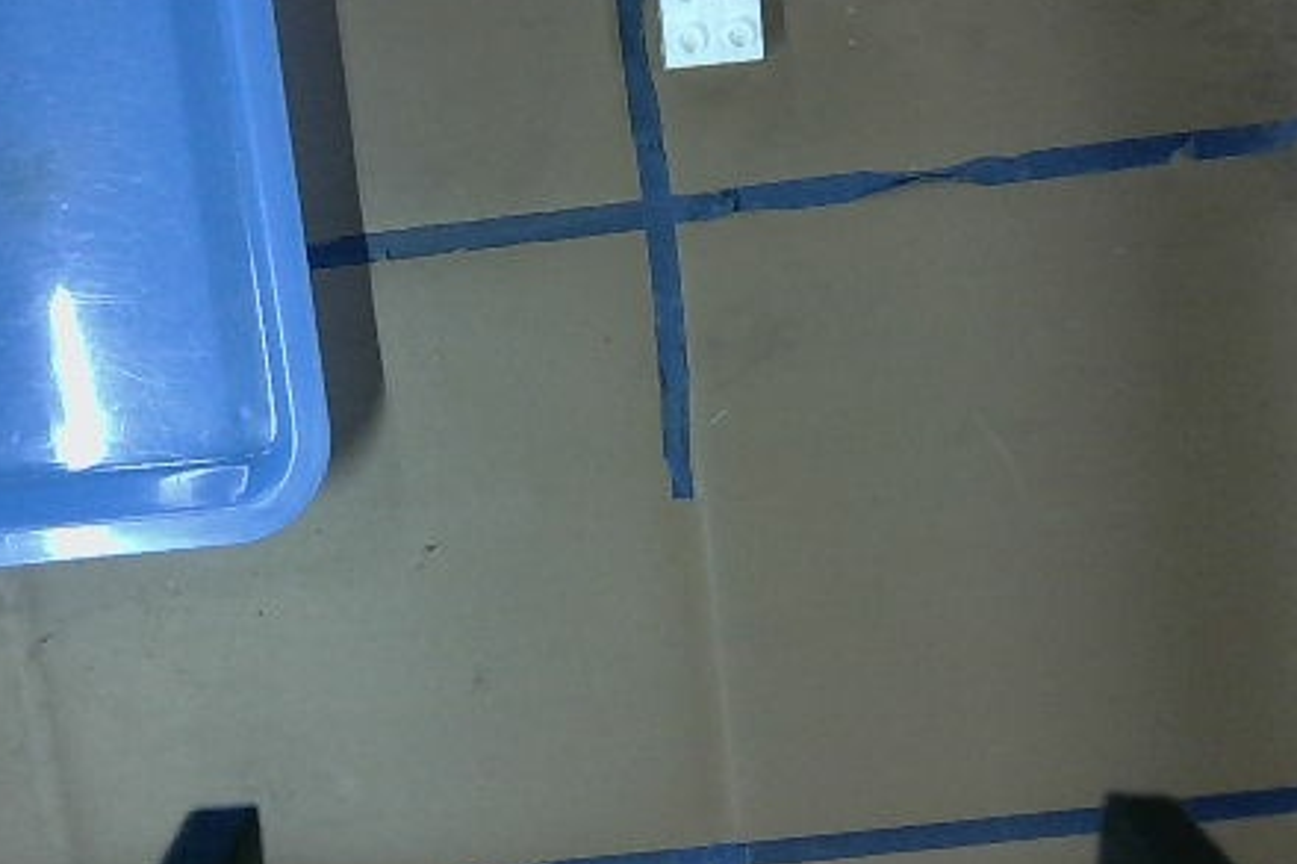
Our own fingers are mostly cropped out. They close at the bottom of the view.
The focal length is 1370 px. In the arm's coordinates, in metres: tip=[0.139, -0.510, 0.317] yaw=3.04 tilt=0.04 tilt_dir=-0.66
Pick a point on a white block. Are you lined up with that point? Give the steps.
White block: pixel (705, 4)
Where the gripper would land: (637, 417)
Error right in the image ≈ 0.023 m
Error up in the image ≈ 0.136 m
Image right, in the arm's axes = (cos(yaw), sin(yaw)) = (cos(3.04), sin(3.04)) = (-0.995, 0.101)
Image up, in the arm's axes = (-sin(yaw), cos(yaw)) = (-0.101, -0.995)
Move = error right × image right + error up × image up = 0.023 × (-0.995, 0.101) + 0.136 × (-0.101, -0.995) = (-0.037, -0.133) m
New position = tip + move = (0.139, -0.510) + (-0.037, -0.133) = (0.102, -0.643) m
Length of the move = √((-0.037)² + (-0.133)²) = 0.138 m
Lined up (within 0.02 m)? 0.138 ≥ 0.02, so no
